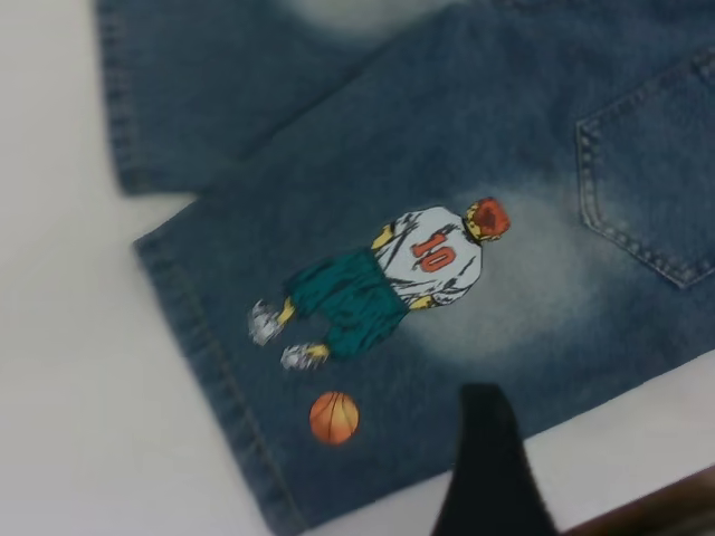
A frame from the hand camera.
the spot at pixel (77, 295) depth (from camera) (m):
0.329
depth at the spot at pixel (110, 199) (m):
0.341
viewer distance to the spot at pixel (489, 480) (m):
0.092
